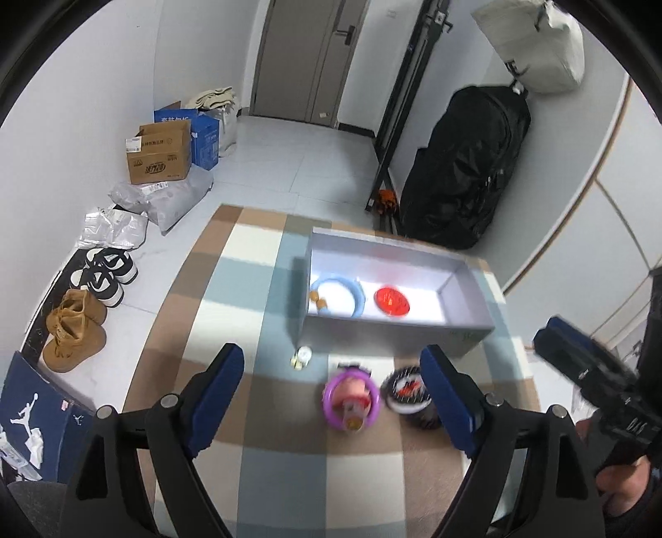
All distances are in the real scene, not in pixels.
Q: Straight-line distance, the spot at pixel (244,203) to the spot at pixel (152,184)?
A: 42.6 cm
Q: How far from the camera would you say the spot at pixel (152,184) is?
A: 79.2 cm
Q: Out of the spot at pixel (320,149) and the spot at pixel (412,459), which is closer in?
A: the spot at pixel (412,459)
Q: Do you think the spot at pixel (244,203) or the spot at pixel (447,457) is closer to the camera?
A: the spot at pixel (447,457)
Q: Find the depth of the spot at pixel (317,306).
A: 24.8 cm
Q: I'd like the distance from the camera to the spot at pixel (416,79).
A: 68.0 cm
Q: how far the spot at pixel (317,306) from the spot at pixel (412,459)
A: 16.9 cm
Q: I want to know how far the spot at pixel (447,457) is from the spot at pixel (416,79).
A: 106.1 cm
